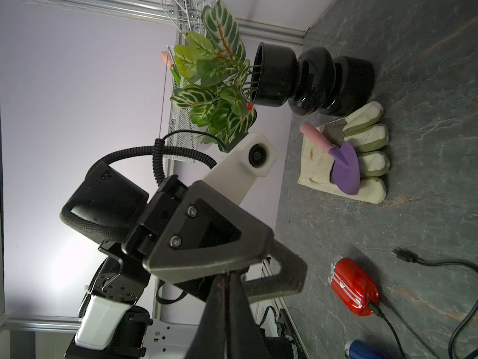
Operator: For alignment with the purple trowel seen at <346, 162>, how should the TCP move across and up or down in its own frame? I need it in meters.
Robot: You'd move 0.203 metres right and 0.047 metres down.
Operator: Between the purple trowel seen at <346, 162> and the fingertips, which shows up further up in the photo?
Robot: The purple trowel seen at <346, 162> is further up in the photo.
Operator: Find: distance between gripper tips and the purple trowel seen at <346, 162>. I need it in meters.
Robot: Something like 0.327 metres.
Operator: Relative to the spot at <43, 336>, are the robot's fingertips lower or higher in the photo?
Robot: In the photo, the robot's fingertips appear higher than the spot at <43, 336>.
